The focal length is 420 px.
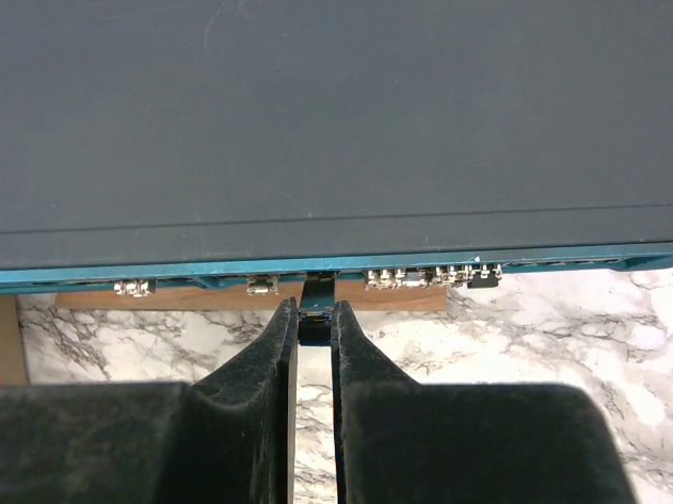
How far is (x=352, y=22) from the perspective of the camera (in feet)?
0.636

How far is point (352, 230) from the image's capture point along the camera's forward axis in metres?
0.169

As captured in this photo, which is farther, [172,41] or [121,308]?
[121,308]

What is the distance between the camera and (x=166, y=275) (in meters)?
0.167

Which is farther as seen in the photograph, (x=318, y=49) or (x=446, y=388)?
(x=318, y=49)

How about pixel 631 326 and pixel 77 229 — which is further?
pixel 631 326

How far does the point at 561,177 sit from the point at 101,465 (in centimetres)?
18.8

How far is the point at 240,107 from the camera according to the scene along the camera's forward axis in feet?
0.599

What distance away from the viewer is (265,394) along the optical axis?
7.1 cm

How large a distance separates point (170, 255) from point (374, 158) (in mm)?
93

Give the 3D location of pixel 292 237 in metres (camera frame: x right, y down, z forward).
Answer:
(-0.018, -0.006, 0.168)

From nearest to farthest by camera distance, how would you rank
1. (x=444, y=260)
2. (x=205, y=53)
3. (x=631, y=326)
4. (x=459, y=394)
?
(x=459, y=394) → (x=444, y=260) → (x=205, y=53) → (x=631, y=326)

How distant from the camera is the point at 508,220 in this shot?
0.557 ft

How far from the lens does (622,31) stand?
0.631 feet

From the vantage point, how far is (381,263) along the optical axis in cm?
16.7

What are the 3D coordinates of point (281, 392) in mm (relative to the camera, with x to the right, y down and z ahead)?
(-11, 27, 81)

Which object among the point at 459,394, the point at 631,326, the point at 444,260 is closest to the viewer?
the point at 459,394

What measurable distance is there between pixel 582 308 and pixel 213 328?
0.414m

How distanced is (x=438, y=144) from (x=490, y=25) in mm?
68

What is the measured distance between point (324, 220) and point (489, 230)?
67 millimetres

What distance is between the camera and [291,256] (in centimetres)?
16.7

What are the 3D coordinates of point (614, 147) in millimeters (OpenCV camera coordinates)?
(119, -45, 177)

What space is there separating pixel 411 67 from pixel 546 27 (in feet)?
0.224
